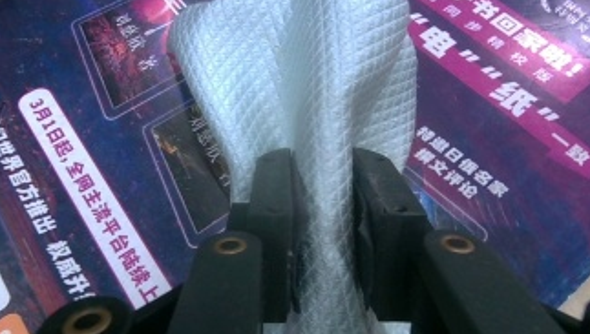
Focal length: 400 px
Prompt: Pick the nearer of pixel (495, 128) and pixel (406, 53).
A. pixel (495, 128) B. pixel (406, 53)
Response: B

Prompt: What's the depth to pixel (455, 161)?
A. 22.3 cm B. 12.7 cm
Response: B

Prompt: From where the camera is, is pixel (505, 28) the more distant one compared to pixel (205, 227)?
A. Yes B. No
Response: A

